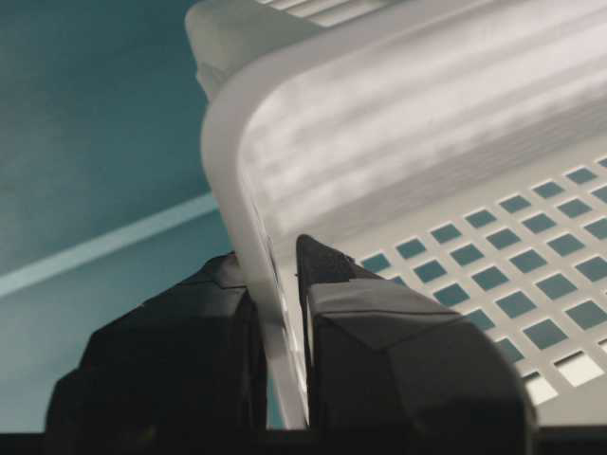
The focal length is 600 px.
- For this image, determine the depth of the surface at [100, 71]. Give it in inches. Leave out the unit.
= 14.3
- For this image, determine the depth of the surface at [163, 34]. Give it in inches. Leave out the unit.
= 14.2
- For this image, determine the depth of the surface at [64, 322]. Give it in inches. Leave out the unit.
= 16.5
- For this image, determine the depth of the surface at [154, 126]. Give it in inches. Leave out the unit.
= 15.1
